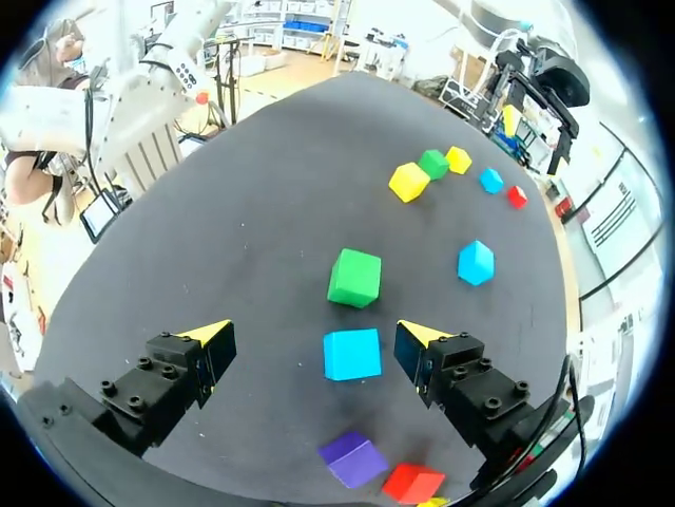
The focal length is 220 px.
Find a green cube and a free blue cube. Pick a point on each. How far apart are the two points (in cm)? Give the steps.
Green cube: pixel (354, 275), depth ≈ 14.5 cm
Free blue cube: pixel (350, 351), depth ≈ 12.0 cm
Gap across the image ≈ 4.3 cm
Depth gap = 14.5 - 12.0 = 2.5 cm
Straight-line distance = √(gap across the image² + depth gap²) = √(4.3² + 2.5²) = 5.0 cm
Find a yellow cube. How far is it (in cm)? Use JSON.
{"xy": [408, 182], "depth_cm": 21.7}
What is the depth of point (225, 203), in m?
0.191
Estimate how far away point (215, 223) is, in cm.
17.9
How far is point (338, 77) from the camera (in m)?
0.429
